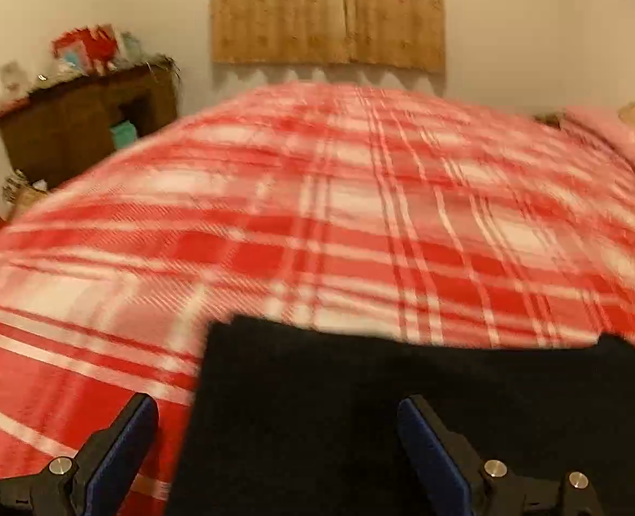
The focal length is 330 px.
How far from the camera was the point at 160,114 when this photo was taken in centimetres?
193.1

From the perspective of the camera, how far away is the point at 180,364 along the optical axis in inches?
4.89

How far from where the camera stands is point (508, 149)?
22.15 inches

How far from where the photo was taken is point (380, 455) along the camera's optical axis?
0.331 feet

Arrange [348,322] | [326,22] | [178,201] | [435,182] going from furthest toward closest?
[326,22] → [435,182] → [178,201] → [348,322]

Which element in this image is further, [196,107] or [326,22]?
[196,107]

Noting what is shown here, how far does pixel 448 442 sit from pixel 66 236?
0.865 feet

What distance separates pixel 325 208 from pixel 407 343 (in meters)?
0.14

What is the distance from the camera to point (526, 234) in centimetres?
27.4

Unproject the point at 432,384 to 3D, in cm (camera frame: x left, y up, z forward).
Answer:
(-5.0, -5.2, 12.8)

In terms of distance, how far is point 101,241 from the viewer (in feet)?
0.62

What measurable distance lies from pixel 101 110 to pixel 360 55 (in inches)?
61.62

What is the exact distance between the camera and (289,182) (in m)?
0.30

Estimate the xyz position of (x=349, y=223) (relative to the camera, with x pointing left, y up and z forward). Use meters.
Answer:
(-0.024, 0.025, 0.245)

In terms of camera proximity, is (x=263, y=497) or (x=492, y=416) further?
(x=492, y=416)

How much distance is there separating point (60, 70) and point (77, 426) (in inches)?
80.09

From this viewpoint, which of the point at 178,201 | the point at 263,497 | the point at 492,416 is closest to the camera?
the point at 263,497

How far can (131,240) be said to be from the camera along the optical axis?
193 mm

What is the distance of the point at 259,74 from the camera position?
6.711 ft

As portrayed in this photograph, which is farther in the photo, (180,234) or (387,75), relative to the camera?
(387,75)

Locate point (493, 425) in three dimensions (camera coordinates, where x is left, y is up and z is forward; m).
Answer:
(-0.076, -0.066, 0.112)

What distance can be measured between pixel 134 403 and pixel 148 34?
107.87 inches

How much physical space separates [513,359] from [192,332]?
158 millimetres
